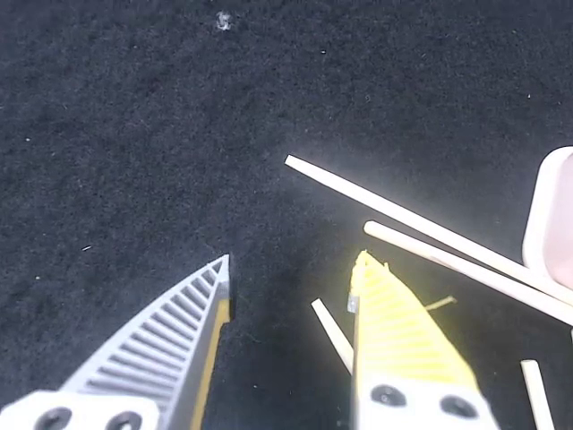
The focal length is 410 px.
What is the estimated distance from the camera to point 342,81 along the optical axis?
7.55 inches

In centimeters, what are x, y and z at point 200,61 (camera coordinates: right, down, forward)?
(-3.5, -6.8, 18.7)

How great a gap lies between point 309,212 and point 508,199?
0.294 ft

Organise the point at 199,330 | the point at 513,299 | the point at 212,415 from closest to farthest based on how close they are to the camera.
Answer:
the point at 199,330
the point at 212,415
the point at 513,299

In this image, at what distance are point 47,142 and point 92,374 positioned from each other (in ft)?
0.39

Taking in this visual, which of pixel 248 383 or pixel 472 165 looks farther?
pixel 472 165

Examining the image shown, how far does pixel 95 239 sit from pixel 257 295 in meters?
0.07

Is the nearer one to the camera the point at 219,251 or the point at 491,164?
the point at 219,251

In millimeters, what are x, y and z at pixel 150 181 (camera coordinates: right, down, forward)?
(-52, -12, 169)

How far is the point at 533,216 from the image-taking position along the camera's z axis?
0.587ft

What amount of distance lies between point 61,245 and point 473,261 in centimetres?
16.6

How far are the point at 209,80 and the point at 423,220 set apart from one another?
11.3cm

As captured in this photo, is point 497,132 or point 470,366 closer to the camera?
point 470,366

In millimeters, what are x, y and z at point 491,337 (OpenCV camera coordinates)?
(86, 51, 165)

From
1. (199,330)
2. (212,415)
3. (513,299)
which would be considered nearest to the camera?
(199,330)

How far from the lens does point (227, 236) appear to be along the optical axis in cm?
16.6

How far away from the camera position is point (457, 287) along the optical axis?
0.17 meters

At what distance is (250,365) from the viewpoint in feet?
0.50

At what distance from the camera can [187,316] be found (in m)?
0.10

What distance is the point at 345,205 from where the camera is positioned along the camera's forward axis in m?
0.17

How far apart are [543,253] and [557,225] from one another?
0.01 m

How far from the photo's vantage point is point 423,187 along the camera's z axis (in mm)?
180

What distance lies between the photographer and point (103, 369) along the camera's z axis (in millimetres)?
83
